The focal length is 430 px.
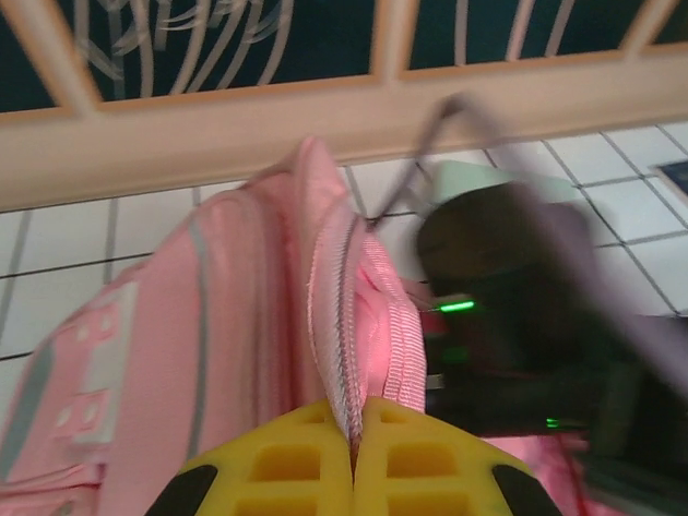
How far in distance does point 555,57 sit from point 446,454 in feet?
2.073

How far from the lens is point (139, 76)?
1.499ft

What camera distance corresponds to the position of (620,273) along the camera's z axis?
1.638 feet

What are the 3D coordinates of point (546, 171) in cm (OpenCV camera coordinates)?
(28.1, -12.0, 59.7)

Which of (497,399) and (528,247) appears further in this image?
(497,399)

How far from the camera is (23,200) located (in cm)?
52.9

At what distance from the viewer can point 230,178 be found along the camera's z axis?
0.568m

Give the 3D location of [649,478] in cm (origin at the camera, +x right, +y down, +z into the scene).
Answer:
(10.8, 7.8, 15.1)

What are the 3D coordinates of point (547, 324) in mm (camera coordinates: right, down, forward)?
(75, 25, 158)

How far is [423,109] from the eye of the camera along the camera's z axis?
0.578 metres

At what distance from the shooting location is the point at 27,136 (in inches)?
18.74

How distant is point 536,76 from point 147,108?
1.630 feet

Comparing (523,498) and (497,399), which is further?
(497,399)

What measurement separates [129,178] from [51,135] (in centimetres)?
9.3

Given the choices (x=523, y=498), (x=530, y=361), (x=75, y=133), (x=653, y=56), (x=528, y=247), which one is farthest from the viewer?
(x=653, y=56)

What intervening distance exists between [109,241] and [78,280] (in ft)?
0.189

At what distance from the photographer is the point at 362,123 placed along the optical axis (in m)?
0.571

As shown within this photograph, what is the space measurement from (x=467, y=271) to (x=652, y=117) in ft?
2.378

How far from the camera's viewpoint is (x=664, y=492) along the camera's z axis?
147 mm

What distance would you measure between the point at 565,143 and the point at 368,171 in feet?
0.993

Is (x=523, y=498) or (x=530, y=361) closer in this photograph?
(x=523, y=498)

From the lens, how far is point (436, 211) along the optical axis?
0.189 metres

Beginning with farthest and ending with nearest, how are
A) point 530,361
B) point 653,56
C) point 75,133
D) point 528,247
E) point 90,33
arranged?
point 653,56
point 75,133
point 90,33
point 530,361
point 528,247
